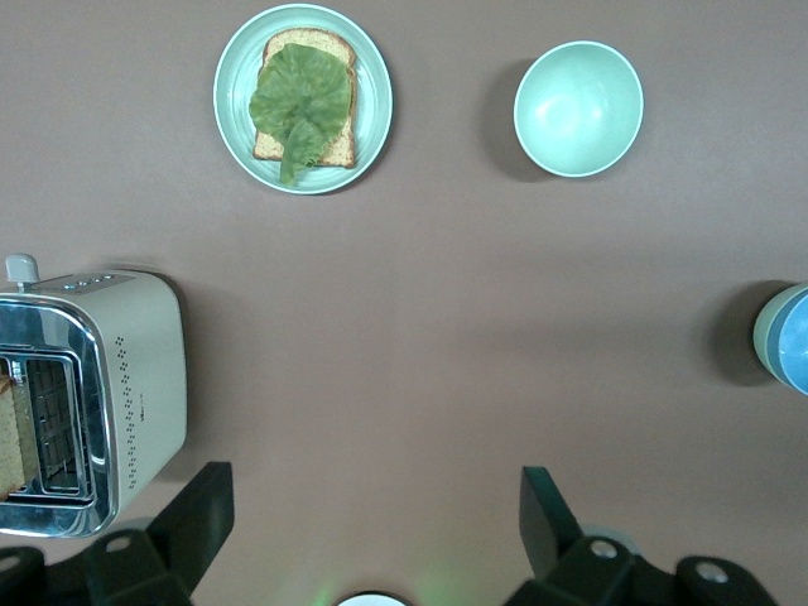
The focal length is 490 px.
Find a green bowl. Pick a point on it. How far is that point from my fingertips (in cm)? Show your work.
Where the fingertips would meet: at (377, 493), depth ~ 16.4 cm
Green bowl: at (578, 104), depth ~ 54.7 cm
Forward = object depth - fingertip depth = 54.7 - 16.4 = 38.3 cm
Right of the fingertips ~ 20.2 cm
Down from the fingertips ~ -29.2 cm
Total distance = sqrt(forward**2 + right**2 + down**2) = sqrt(38.3**2 + 20.2**2 + (-29.2)**2) = 52.2 cm
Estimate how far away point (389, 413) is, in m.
0.645
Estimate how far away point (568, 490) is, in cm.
66.6
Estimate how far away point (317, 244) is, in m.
0.599
